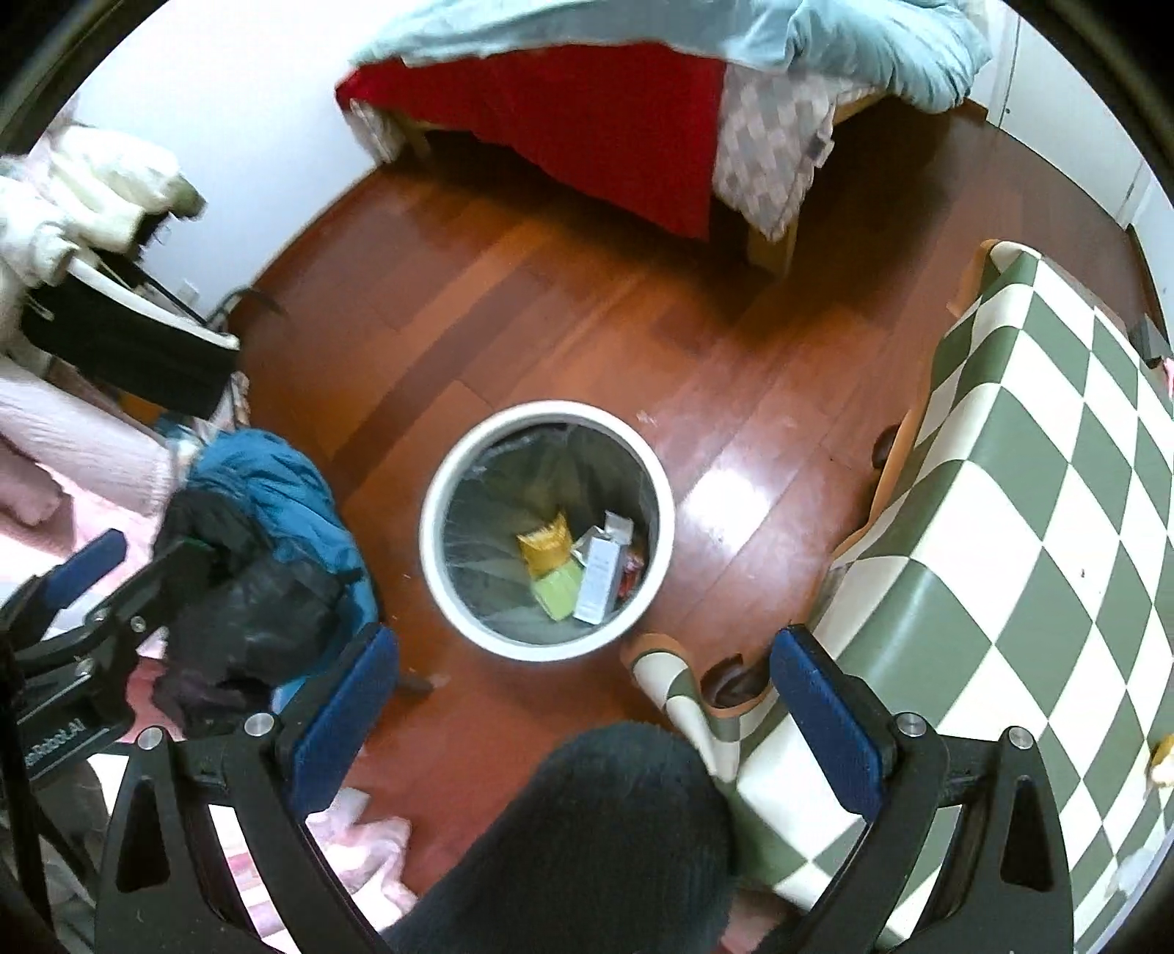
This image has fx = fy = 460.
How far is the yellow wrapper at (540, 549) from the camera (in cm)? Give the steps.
Physical size ~ 6.9 cm
Edges: (524, 559), (570, 534)
Size in pixels = sqrt((570 - 524)**2 + (559 - 534)**2) = 52 px
Depth = focal length * physical size / size in pixels = 460 * 6.9 / 52 = 61.0 cm
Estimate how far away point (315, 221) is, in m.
1.22
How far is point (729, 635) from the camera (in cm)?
59.3
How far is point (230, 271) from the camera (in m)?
1.07
